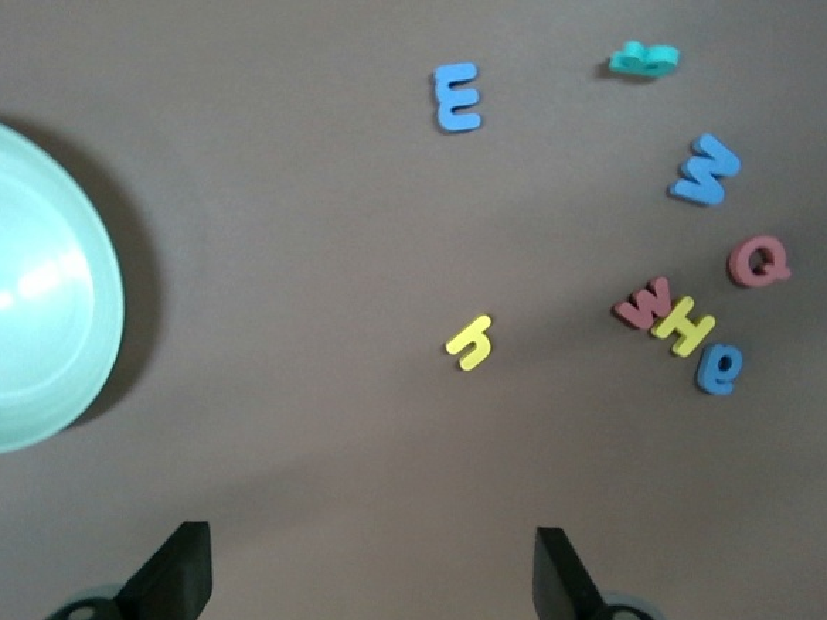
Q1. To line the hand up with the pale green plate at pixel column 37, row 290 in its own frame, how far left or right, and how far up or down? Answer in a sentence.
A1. Aligning the claw with the pale green plate at pixel column 37, row 290 in the gripper frame takes 21.5 cm to the left and 8.1 cm up.

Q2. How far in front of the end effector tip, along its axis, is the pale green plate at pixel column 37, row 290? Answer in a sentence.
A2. To be level with the pale green plate at pixel column 37, row 290, the gripper must still advance 17.4 cm.

